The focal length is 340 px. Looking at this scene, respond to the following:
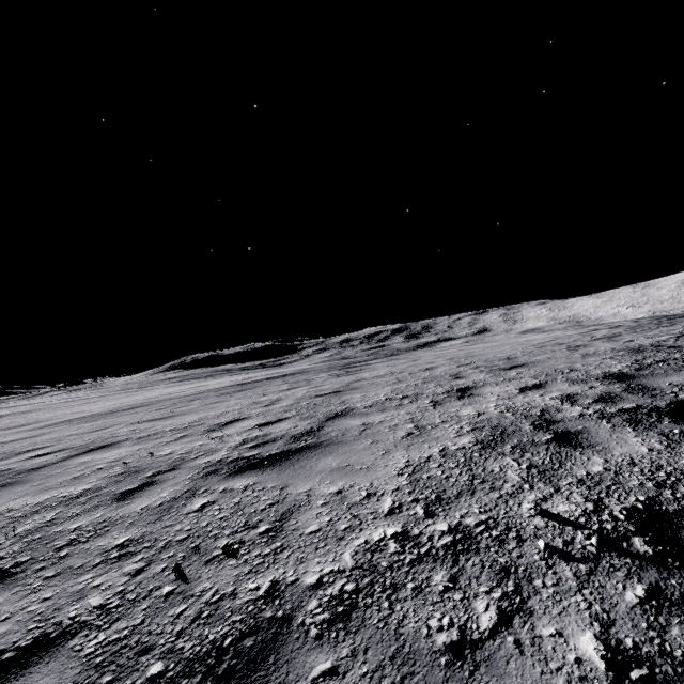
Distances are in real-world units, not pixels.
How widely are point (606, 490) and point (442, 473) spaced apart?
3.40ft

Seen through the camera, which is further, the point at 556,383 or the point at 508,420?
the point at 556,383

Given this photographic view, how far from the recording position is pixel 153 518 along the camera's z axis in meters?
2.77

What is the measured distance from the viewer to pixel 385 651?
1.33 metres

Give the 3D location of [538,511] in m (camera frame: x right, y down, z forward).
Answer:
(1.14, 0.98, 1.98)

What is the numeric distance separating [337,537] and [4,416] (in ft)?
96.3

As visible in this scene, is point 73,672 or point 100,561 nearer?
point 73,672

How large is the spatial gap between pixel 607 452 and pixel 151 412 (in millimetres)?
10939

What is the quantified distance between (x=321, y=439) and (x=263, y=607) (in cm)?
250

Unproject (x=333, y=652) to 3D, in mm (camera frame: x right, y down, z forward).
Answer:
(-32, 1238, 1363)

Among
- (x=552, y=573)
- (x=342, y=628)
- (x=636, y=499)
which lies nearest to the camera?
(x=342, y=628)

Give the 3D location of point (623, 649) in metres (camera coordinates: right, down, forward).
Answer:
(0.99, 1.07, 1.20)

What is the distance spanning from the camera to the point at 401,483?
267 cm

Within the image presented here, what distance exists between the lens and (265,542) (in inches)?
86.1

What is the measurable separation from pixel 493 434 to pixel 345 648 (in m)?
2.50

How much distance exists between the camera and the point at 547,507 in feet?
6.80

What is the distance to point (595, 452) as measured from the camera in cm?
266

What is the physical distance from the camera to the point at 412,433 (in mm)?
3816

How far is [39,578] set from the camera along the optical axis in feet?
7.21

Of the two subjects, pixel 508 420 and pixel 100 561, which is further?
pixel 508 420

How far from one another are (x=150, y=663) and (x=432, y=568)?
1.32 m

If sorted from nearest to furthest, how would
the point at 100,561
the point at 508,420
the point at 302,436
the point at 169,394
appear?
the point at 100,561, the point at 508,420, the point at 302,436, the point at 169,394

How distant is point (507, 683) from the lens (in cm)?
115
